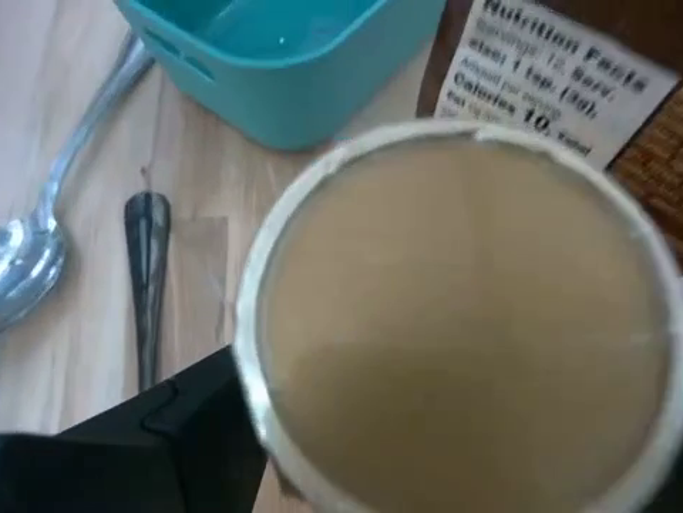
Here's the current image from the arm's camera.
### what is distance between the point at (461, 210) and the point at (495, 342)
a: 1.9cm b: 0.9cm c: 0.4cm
a

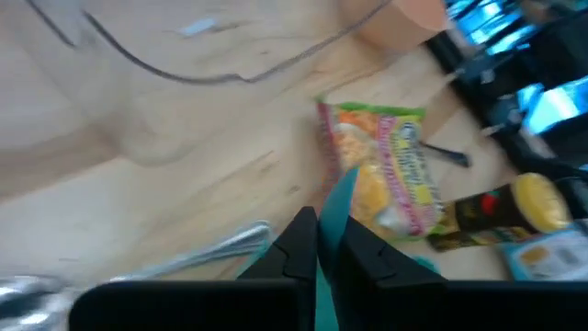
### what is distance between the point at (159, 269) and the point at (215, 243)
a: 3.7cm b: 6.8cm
a

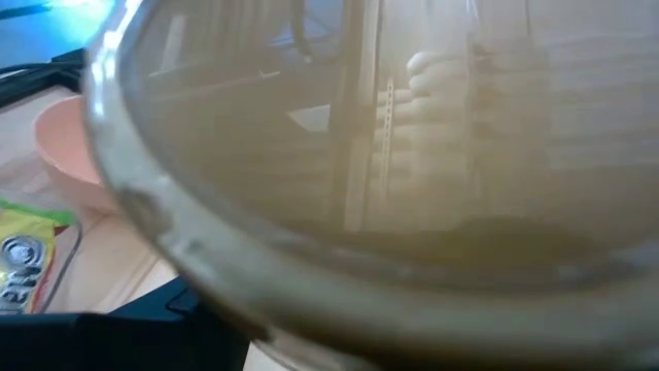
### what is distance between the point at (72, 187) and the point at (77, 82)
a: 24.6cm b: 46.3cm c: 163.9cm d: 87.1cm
a

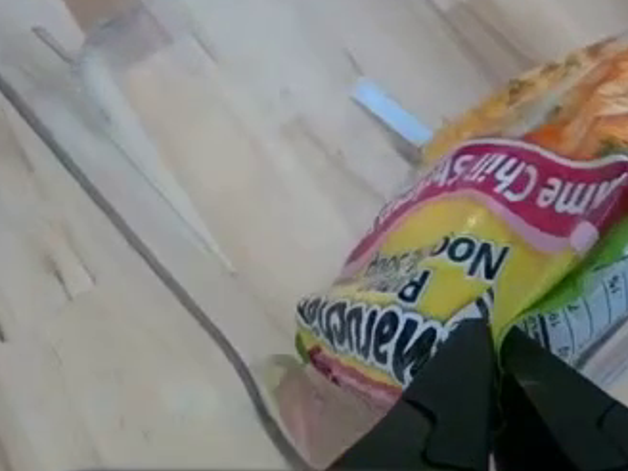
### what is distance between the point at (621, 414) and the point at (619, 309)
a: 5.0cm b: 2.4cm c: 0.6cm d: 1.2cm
a

